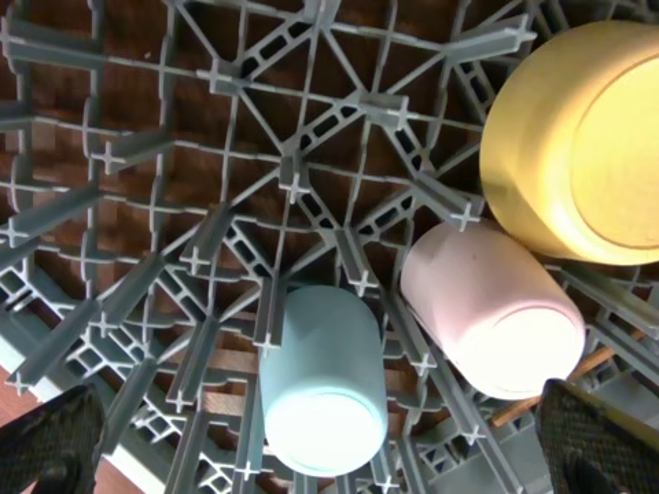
1. Give me the direct distance from the spot at pixel (283, 290) to the spot at pixel (658, 435). (Unit: mm) Leave out the unit.
191
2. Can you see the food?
No.
3. How far off is the spot at pixel (158, 305) from whoever took this picture in mm? Leave out the unit.
286
4. Find a blue cup. Give the pixel, then the depth in mm.
(323, 384), 196 mm
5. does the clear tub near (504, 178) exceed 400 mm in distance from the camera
Not in frame.
